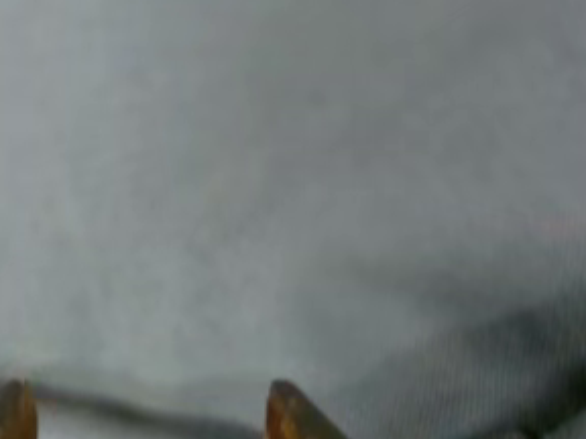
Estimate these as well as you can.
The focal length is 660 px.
1. How much distance separates the camera from the surface at (216, 135)? (in meters) Leave out the unit.
0.161
2. Tell me how far into the scene the surface at (373, 78) sits, measured from the camera. (in meters) Leave out the unit.
0.157
3. How far into the scene is the surface at (116, 295), counting from the camera? (in meters) Leave out the unit.
0.161
4. Quick one: depth of the surface at (245, 232)? (in meters) Leave out the unit.
0.158
